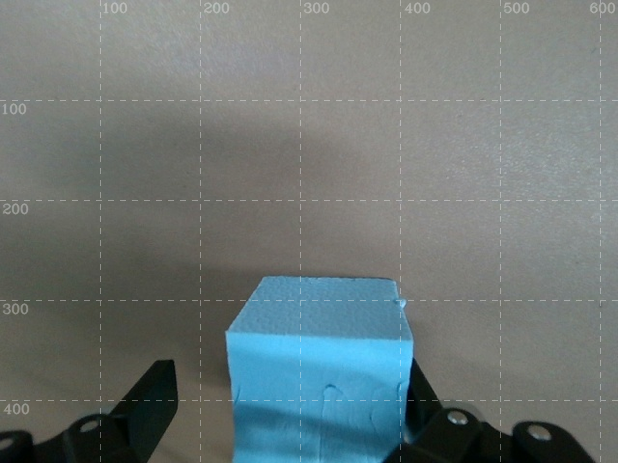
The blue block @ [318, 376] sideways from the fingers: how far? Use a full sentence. The lateral move that lines the hand up with the blue block @ [318, 376] is 1.2 centimeters to the right.
